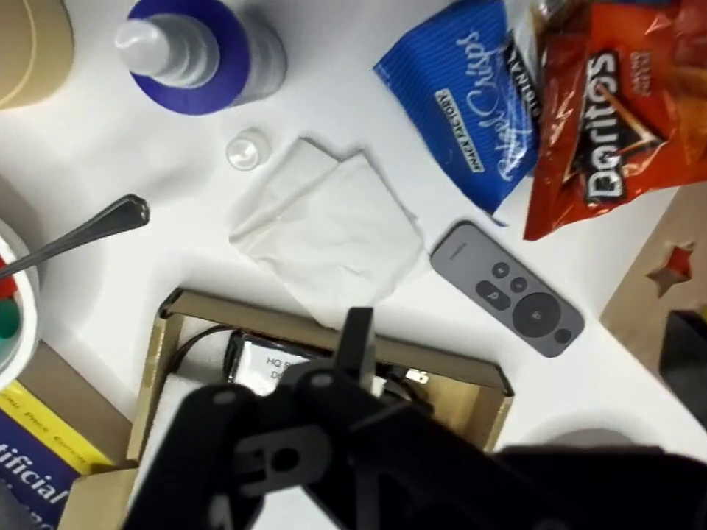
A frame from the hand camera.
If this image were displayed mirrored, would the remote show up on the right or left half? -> Left
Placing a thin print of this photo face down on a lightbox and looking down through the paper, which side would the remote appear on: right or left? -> Left
